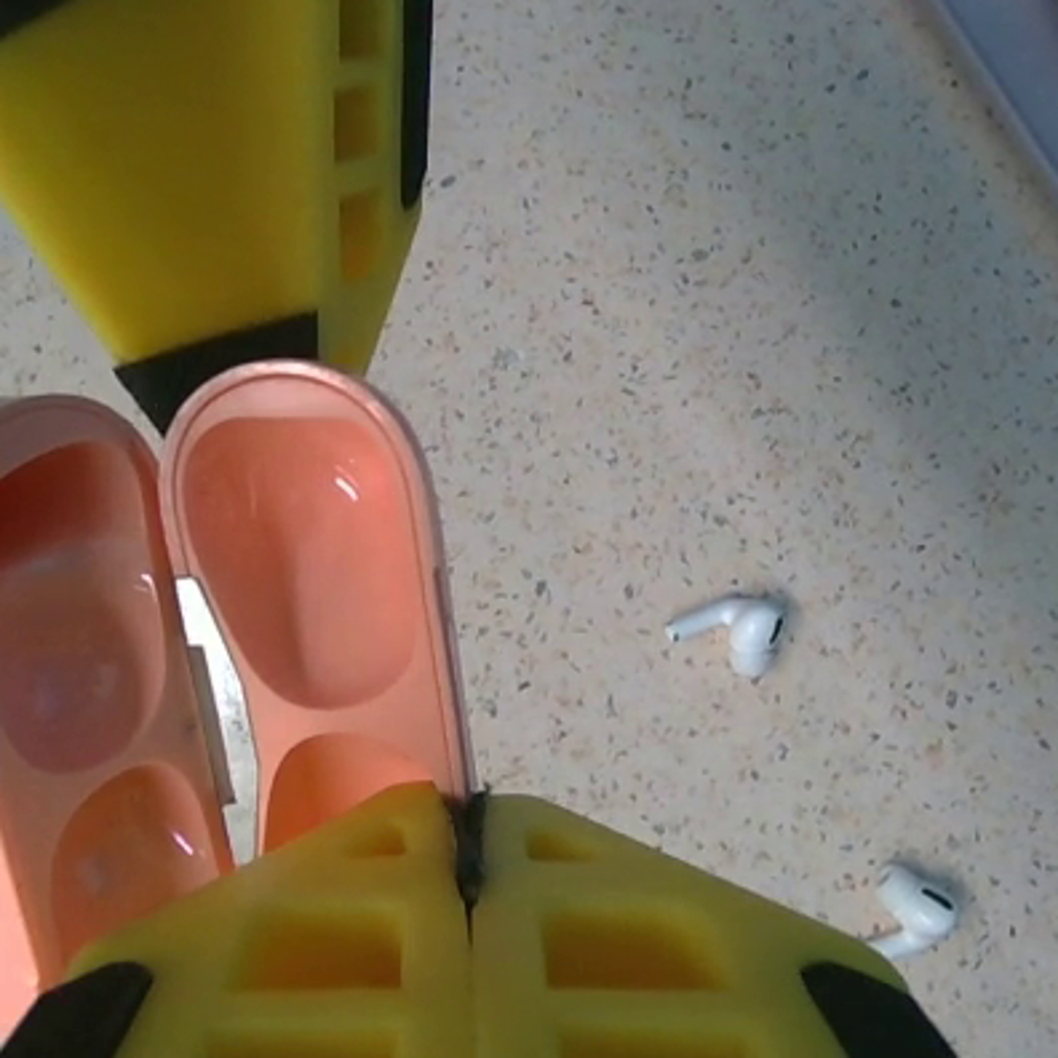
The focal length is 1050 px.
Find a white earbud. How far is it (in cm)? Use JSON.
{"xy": [754, 621], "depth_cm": 29.8}
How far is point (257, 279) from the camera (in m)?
0.105
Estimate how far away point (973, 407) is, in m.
0.320
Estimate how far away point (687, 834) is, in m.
0.300
